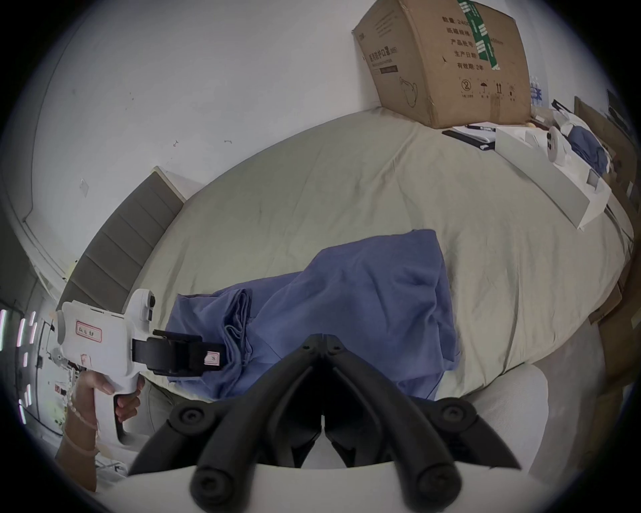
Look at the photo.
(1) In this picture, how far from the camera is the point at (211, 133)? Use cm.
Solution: 88.9cm
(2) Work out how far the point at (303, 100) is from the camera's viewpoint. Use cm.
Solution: 81.2cm
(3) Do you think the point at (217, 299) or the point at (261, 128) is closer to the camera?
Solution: the point at (217, 299)
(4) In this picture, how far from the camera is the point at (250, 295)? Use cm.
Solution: 27.1cm
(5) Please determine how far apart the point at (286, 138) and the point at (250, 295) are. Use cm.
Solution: 104.5cm
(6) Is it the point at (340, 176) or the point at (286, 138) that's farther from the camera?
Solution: the point at (286, 138)
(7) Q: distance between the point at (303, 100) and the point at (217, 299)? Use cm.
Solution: 107.5cm
